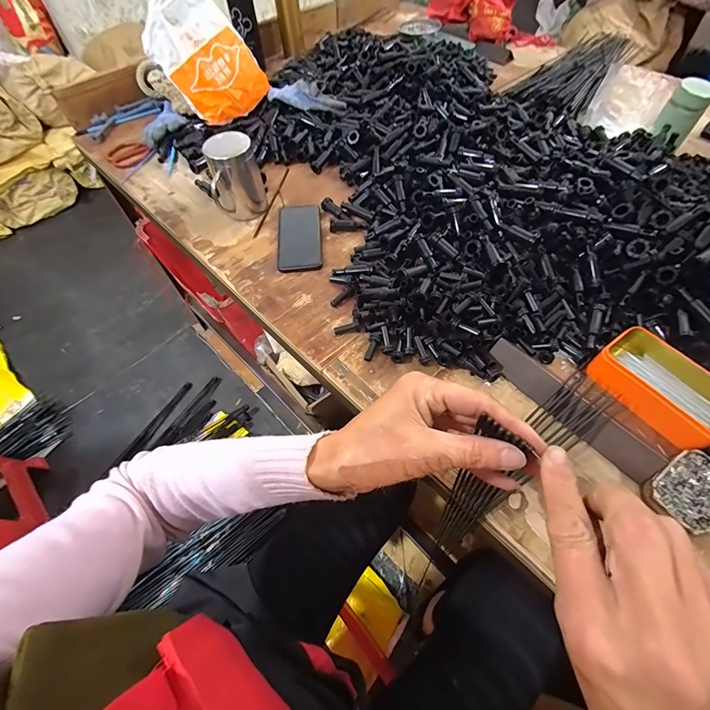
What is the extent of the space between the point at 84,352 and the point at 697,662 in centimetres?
172.1

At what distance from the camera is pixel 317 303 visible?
0.552m

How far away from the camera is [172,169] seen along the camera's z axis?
2.469ft

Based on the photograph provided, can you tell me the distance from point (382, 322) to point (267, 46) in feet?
3.186

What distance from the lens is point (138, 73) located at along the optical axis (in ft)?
2.700

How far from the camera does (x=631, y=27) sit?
4.971ft

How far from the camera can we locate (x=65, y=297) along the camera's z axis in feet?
4.805

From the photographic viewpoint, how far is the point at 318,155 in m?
0.730

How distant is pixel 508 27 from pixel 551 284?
2.980ft

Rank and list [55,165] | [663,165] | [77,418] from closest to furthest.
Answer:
1. [663,165]
2. [77,418]
3. [55,165]

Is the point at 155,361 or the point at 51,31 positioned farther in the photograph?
the point at 51,31

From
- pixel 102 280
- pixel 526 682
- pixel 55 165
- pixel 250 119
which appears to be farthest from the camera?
pixel 55 165

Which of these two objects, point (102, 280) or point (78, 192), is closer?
point (102, 280)

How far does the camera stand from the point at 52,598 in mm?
231

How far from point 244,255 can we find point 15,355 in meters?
1.344

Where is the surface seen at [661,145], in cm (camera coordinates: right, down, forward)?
(52.5, -35.8, 61.1)

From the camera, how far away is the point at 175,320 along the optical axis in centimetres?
144.2

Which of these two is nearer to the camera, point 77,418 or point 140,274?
point 77,418

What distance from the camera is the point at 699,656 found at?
133 millimetres

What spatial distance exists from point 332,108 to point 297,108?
0.246ft

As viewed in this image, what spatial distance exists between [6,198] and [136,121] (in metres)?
1.372

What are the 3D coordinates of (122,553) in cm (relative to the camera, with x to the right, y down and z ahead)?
(-18.6, 15.9, 28.5)

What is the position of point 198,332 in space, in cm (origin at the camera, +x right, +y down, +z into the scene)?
(-62.4, -8.9, 142.5)
